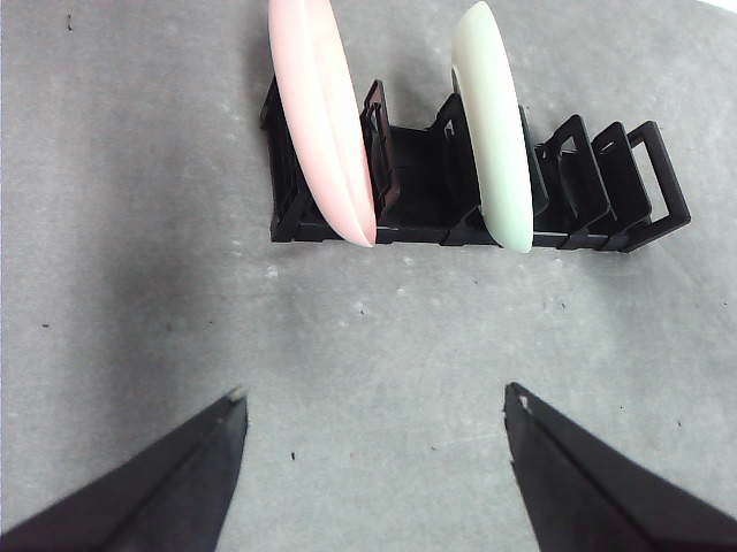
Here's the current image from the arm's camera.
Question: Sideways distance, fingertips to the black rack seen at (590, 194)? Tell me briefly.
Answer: Should be 7.9 inches right.

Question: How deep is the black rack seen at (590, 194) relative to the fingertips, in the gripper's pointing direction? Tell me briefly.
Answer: Approx. 15.4 inches.

